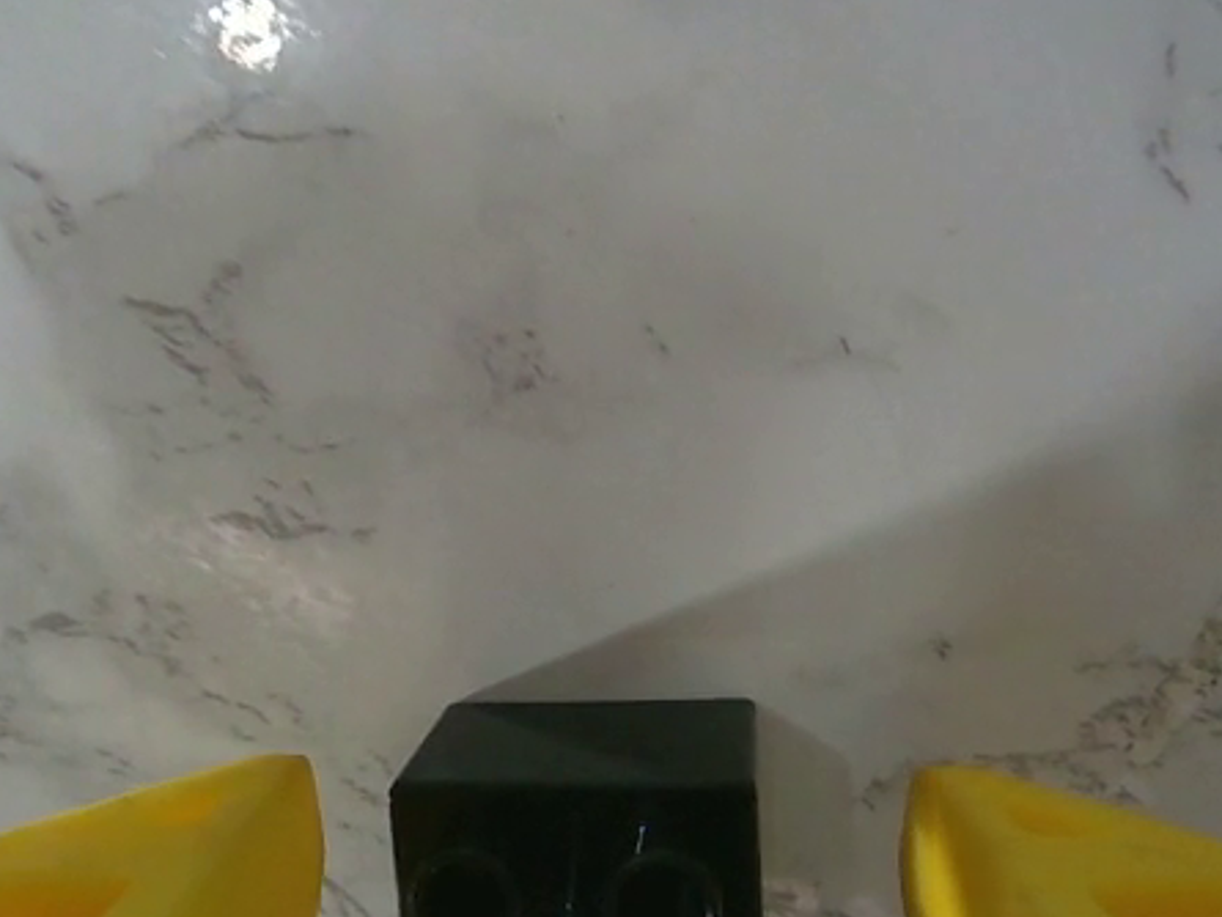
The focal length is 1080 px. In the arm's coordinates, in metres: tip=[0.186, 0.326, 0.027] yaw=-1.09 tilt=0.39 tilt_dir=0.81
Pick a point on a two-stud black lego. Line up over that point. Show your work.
Two-stud black lego: at (572, 838)
Spot straight below the gripper: (613, 818)
Gap right in the image ~ -0.003 m
Gap up in the image ~ 0.001 m
Image right, in the arm's axes = (cos(yaw), sin(yaw)) = (cos(-1.09), sin(-1.09)) = (0.462, -0.887)
Image up, in the arm's axes = (-sin(yaw), cos(yaw)) = (0.887, 0.462)
Move = gap right * image right + gap up * image up = -0.003 * (0.462, -0.887) + 0.001 * (0.887, 0.462) = (0.000, 0.003) m
Target = tip + move = (0.186, 0.326) + (0.000, 0.003) = (0.186, 0.329) m
Length of the move = sqrt(0.000**2 + 0.003**2) = 0.003 m
Lined up before moving (within 0.02 m)? 0.003 < 0.02, so yes
